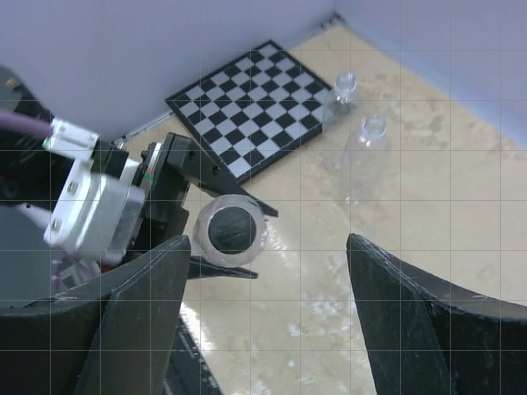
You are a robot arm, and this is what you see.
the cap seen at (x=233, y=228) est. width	34 millimetres
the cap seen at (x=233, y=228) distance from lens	218 millimetres
